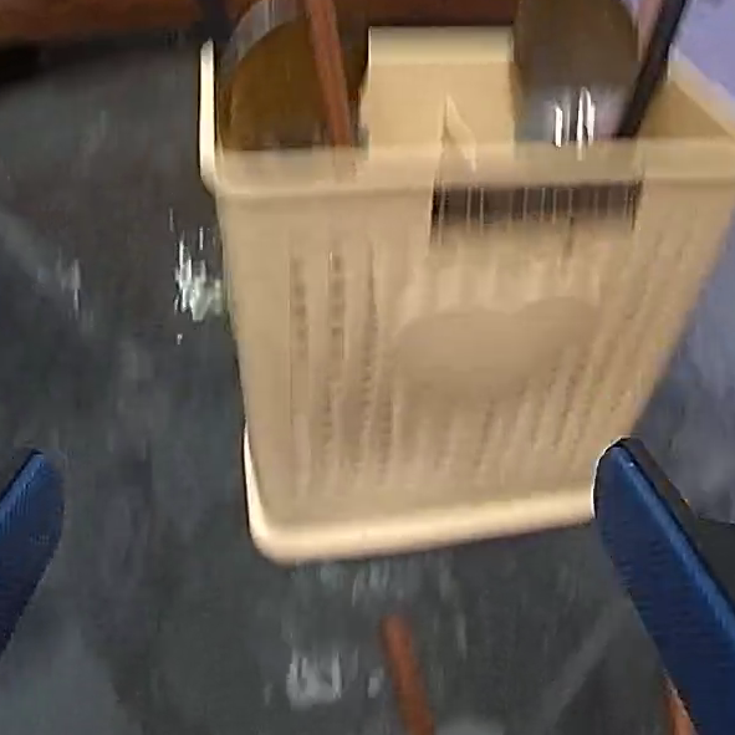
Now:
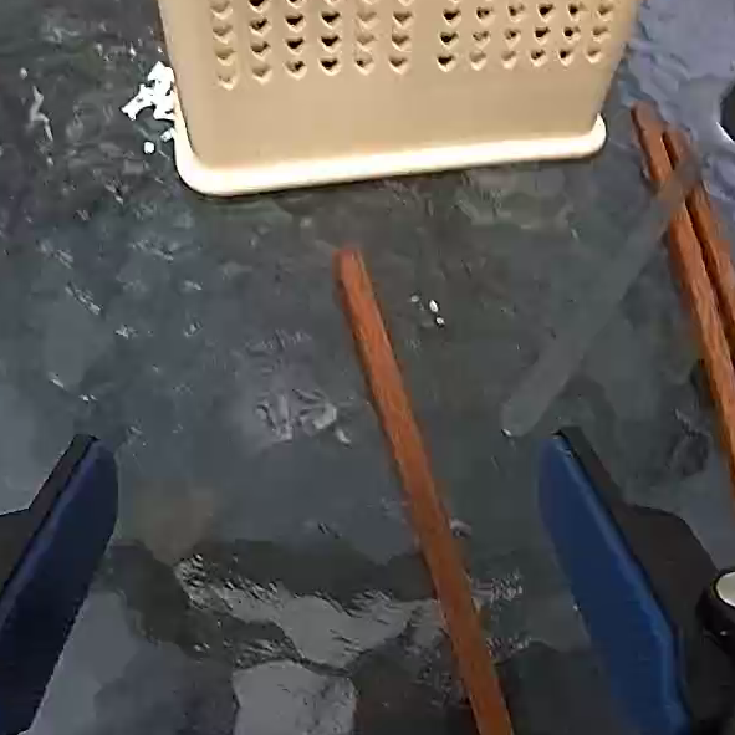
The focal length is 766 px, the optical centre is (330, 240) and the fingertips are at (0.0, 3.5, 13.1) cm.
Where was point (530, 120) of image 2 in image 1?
[547, 486]
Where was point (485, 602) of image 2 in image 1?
out of view
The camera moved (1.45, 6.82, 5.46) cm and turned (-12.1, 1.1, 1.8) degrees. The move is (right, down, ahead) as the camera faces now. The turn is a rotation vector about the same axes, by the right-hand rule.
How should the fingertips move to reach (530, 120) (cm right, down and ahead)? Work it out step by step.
Match in image 1: (547, 486)
Lens distortion: too large to triangulate
Depth ≈ 21.9 cm
Right of the camera ≈ 5.9 cm
Down from the camera ≈ -3.6 cm
Offset = (right, down, depth) - fingertips = (5.9, -3.6, 21.9) - (0.0, 3.5, 13.1) = (5.9, -7.1, 8.8) cm
Between the fingers? no
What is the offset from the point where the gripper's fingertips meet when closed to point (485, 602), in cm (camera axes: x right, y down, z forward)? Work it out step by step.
Match in image 1: out of view, so can't triangulate
Depth ≈ 14.4 cm
Right of the camera ≈ 3.2 cm
Down from the camera ≈ 7.5 cm
Offset = (right, down, depth) - fingertips = (3.2, 7.5, 14.4) - (0.0, 3.5, 13.1) = (3.2, 4.0, 1.3) cm
Between the fingers? no
